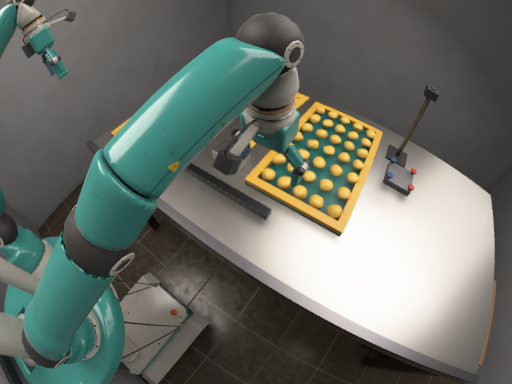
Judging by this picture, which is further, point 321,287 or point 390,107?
point 390,107

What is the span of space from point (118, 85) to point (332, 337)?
104.91 inches

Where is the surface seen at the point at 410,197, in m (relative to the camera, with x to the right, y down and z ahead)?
(0.608, 0.022, 0.760)

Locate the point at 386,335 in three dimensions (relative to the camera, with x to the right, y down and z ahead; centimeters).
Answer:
(37.0, 40.6, 48.5)

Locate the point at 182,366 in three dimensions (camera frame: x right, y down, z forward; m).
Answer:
(-0.445, 1.056, 1.054)

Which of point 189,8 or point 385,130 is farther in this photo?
point 189,8

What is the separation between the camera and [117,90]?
1.746 meters

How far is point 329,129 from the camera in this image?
94.9cm

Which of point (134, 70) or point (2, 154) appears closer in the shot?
point (2, 154)

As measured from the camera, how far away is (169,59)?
2061 mm

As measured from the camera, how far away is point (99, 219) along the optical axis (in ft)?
0.551

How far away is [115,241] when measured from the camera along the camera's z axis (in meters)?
0.187

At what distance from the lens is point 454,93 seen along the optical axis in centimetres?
152.2

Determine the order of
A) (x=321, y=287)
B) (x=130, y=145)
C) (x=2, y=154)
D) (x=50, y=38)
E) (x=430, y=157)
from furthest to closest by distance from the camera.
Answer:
(x=2, y=154) → (x=430, y=157) → (x=321, y=287) → (x=50, y=38) → (x=130, y=145)

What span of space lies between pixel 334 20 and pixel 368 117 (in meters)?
1.190

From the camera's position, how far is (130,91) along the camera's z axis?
1.881m

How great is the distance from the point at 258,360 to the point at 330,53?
2833 mm

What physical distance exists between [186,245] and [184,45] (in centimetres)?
211.6

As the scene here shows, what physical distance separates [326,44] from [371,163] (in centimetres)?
196.8

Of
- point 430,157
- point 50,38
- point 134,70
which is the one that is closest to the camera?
point 50,38

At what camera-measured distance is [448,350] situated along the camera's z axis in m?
0.418

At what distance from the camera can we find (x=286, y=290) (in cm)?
55.5

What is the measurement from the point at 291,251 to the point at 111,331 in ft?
1.796
